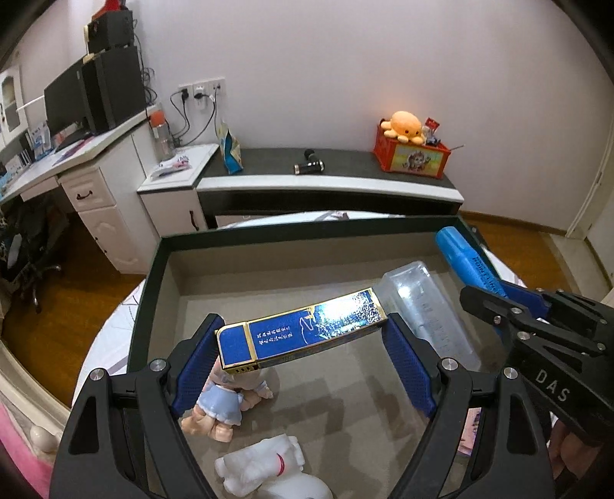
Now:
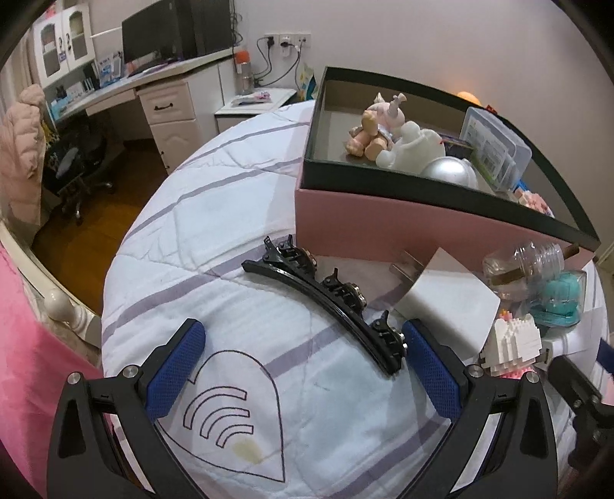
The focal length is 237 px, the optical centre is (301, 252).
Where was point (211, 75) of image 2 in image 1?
[125, 149]
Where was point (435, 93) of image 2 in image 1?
[336, 226]
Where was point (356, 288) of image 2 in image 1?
out of view
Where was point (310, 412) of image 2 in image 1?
out of view
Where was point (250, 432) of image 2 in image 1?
out of view
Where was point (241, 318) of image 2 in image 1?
out of view
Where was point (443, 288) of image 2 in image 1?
out of view
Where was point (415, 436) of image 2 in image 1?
out of view
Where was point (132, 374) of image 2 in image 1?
on the gripper
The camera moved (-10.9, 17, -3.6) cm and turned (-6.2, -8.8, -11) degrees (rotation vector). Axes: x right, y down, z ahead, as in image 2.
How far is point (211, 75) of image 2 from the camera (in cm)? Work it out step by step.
Match in image 1: (125, 149)
Lens distortion: too large to triangulate
Depth ≈ 78.0 cm
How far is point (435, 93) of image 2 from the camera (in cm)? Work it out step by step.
Match in image 1: (336, 226)
Lens distortion: too large to triangulate
Depth ≈ 21.3 cm
